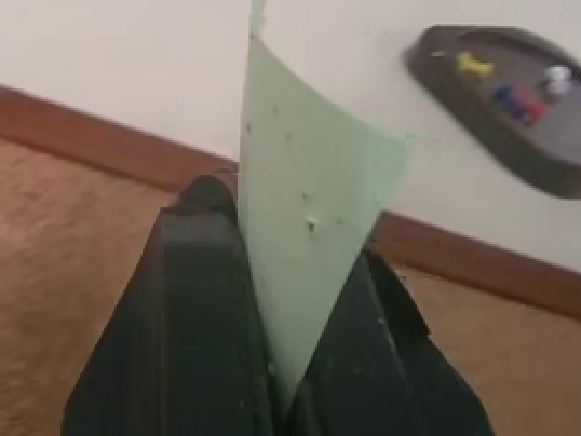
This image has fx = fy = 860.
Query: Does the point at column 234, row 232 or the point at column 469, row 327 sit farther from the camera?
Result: The point at column 469, row 327.
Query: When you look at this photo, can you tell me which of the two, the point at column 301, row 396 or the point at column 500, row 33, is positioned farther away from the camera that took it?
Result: The point at column 500, row 33.
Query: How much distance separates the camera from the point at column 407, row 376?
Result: 2.7 inches.
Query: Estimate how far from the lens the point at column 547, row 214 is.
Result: 12.2 inches.
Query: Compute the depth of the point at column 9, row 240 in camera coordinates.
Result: 7.2 inches.
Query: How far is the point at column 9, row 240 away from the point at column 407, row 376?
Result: 5.3 inches.
